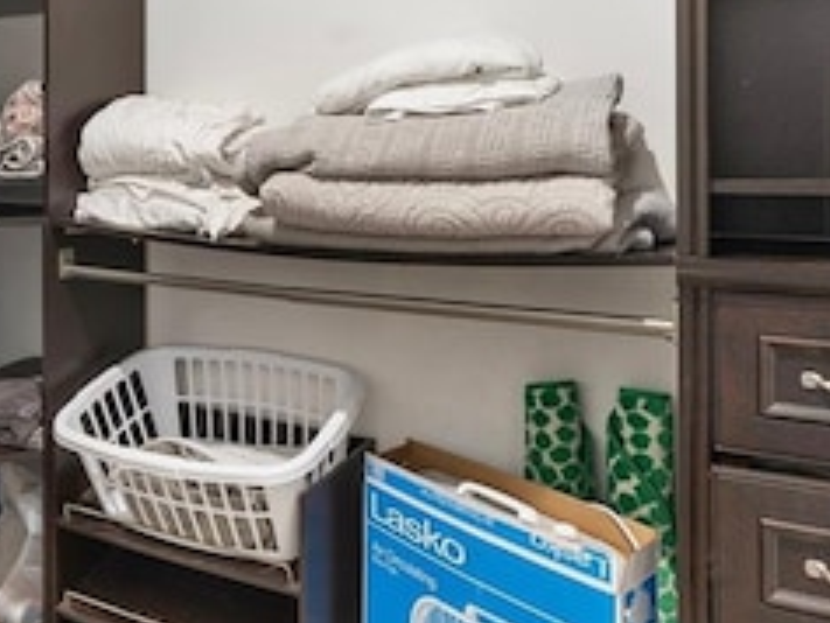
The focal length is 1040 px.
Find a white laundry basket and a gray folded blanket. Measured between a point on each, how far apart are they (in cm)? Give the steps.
White laundry basket: pixel (211, 442), depth ≈ 212.7 cm
Gray folded blanket: pixel (478, 211), depth ≈ 155.9 cm
Offset in the image plane ≈ 65.9 cm
Depth offset = 212.7 - 155.9 = 56.8 cm
Total distance = √(offset in the image plane² + depth offset²) = √(65.9² + 56.8²) = 87.0 cm
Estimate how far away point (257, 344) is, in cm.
218.7
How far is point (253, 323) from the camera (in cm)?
219.0
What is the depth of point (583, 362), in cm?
185.0
